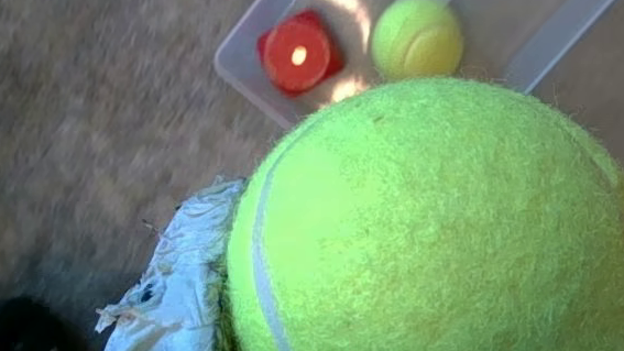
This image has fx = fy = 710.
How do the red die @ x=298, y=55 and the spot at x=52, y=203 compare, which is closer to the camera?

the red die @ x=298, y=55

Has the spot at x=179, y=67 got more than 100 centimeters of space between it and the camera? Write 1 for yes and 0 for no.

0

